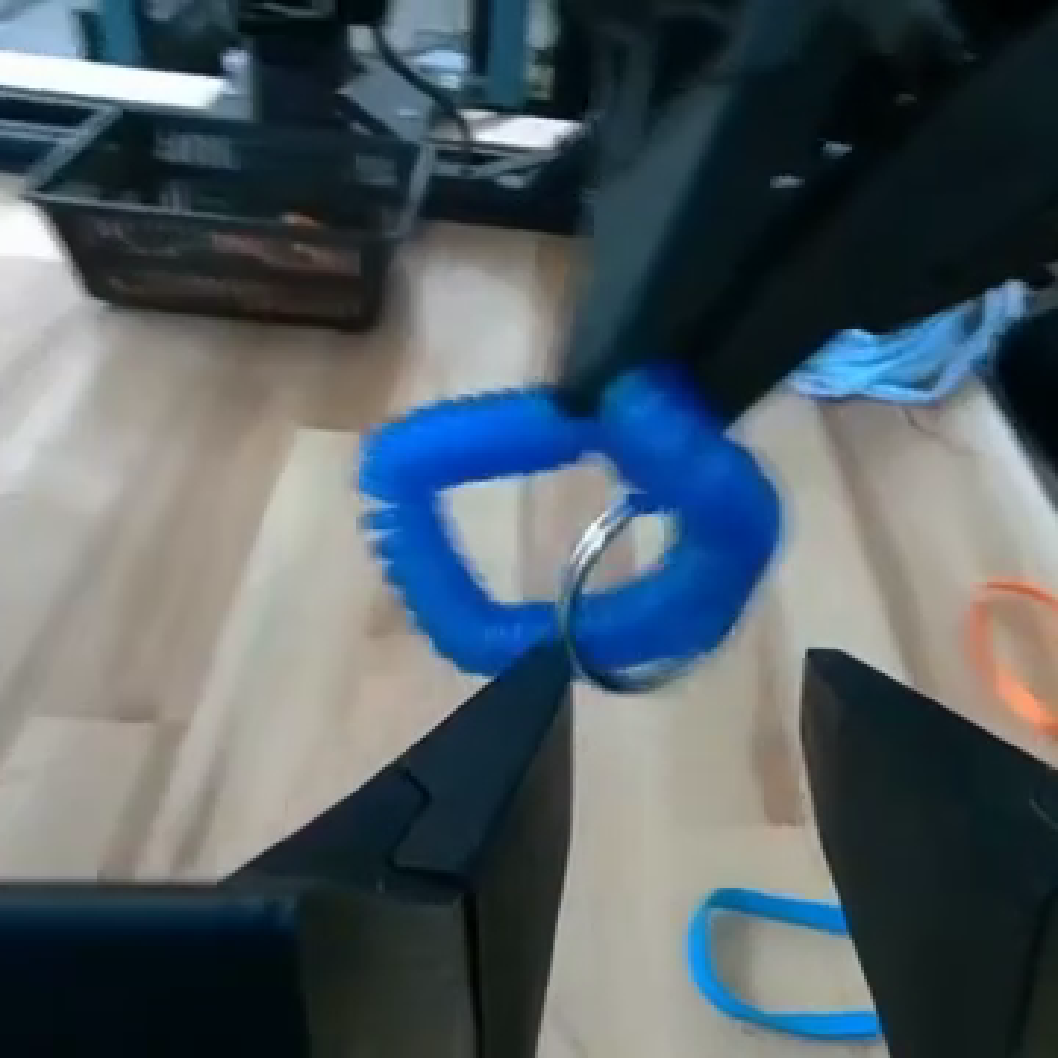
Please estimate how far the blue coil located at (498, 436) lies from the basket located at (224, 218). Give it in centimetres. No need to be exact.
Answer: In the real scene, the blue coil located at (498, 436) and the basket located at (224, 218) are separated by 35 cm, point to point.
In this picture, how far from the camera is the blue coil (centimetres)? No need to be exact.
Answer: The distance between the lens and the blue coil is 10 cm.
Is the basket more than 27 cm in width? (Y/N)
Answer: N
